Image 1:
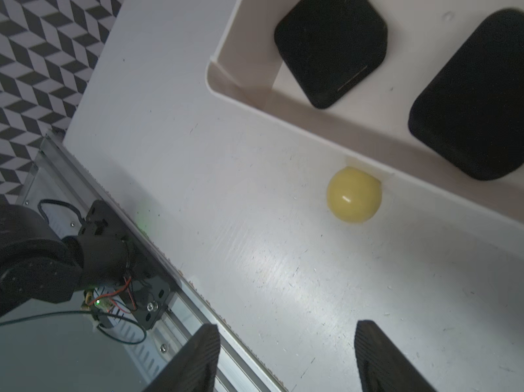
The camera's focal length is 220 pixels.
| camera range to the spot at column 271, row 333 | 8.9 inches |
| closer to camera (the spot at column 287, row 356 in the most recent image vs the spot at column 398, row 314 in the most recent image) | the spot at column 398, row 314 in the most recent image |
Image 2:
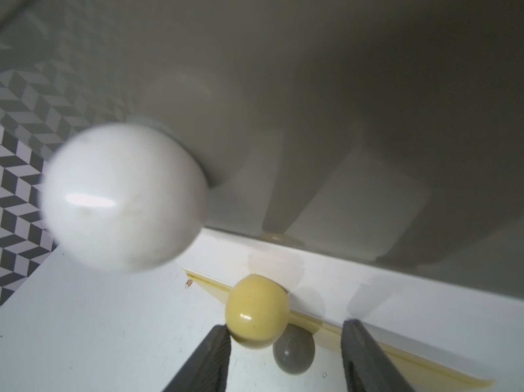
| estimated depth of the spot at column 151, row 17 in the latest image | 1.6 inches |
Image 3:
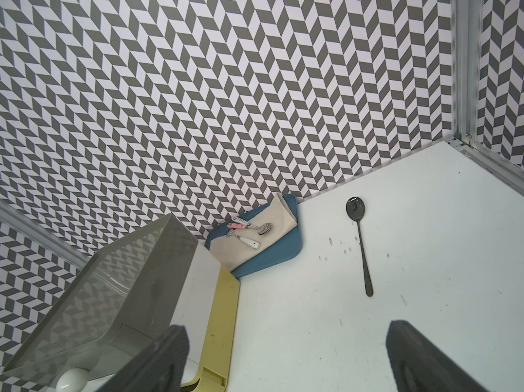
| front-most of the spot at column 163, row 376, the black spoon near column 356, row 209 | the spot at column 163, row 376 |
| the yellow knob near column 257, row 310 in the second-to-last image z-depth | 3.6 inches |
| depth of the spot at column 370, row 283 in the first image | 7.7 inches |
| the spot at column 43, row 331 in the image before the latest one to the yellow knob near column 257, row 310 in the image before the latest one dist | 14.2 inches |
